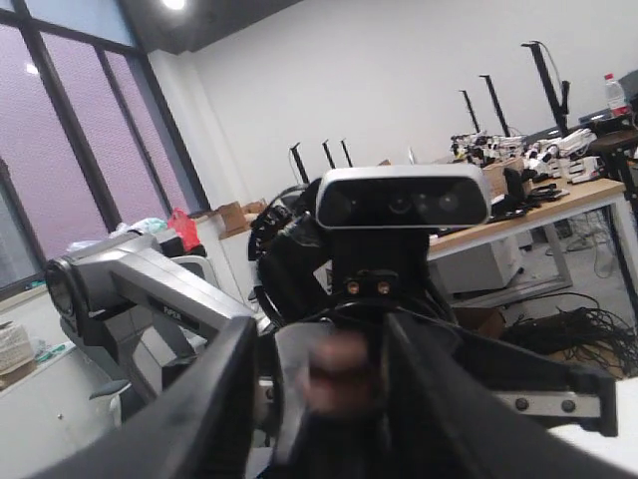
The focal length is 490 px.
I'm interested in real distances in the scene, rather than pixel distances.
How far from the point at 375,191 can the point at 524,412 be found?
0.099 m

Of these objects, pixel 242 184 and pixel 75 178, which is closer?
pixel 75 178

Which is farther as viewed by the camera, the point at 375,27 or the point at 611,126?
the point at 375,27

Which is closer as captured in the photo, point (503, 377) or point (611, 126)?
point (503, 377)

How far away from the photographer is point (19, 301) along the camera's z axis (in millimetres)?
2358

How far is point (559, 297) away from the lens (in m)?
2.623

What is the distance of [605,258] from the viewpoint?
9.398 feet

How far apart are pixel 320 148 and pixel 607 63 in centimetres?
276.8

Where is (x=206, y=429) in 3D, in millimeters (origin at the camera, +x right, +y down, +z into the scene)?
(-17, 31, 72)

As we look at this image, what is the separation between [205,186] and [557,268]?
11.530ft

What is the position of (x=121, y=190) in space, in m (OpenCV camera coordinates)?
(-1.587, -0.213, 3.904)

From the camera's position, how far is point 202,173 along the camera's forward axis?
16.952ft

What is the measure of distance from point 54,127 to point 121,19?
74.67 inches

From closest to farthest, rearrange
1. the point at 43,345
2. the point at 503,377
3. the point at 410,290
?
the point at 503,377
the point at 410,290
the point at 43,345

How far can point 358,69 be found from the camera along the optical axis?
500.5cm

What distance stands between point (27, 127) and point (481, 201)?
12.357 ft

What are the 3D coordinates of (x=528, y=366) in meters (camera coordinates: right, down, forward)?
(0.076, 0.055, 0.180)

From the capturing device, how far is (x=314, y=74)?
5.136 metres

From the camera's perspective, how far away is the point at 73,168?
353.7 centimetres

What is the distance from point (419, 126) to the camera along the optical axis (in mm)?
4904

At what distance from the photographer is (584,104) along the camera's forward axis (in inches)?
177.57

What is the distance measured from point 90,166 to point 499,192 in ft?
9.673

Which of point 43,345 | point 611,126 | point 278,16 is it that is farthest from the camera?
point 278,16
